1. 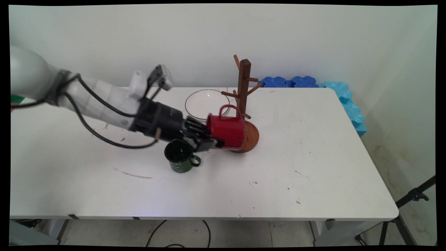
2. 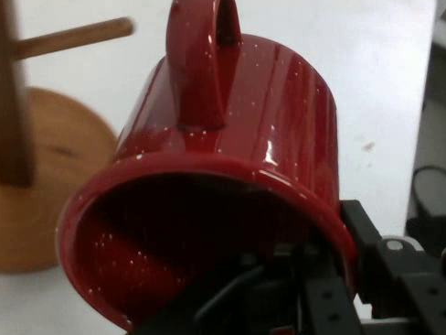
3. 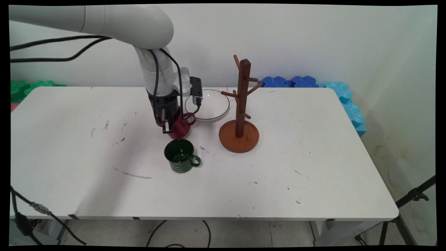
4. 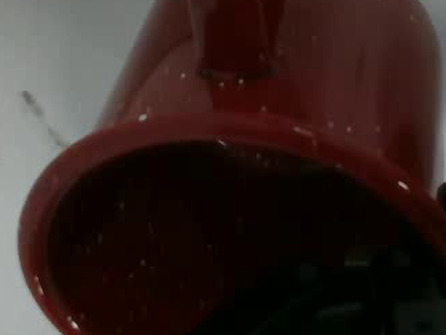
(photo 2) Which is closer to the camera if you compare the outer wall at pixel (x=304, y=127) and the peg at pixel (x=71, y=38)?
outer wall
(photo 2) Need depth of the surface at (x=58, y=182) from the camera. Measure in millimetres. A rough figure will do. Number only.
394
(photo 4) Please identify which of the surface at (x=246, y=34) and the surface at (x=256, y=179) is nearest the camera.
surface at (x=246, y=34)
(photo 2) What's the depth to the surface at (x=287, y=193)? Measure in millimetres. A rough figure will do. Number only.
145
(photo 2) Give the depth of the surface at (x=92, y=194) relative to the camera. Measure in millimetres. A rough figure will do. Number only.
152
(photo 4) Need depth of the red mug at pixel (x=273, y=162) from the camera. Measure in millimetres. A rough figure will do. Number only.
253
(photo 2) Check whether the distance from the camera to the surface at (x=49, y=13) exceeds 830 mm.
No.
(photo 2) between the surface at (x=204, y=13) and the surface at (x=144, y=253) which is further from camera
surface at (x=144, y=253)
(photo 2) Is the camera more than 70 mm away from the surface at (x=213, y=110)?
Yes.
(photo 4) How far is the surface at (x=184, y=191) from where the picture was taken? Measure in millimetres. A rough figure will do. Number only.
240
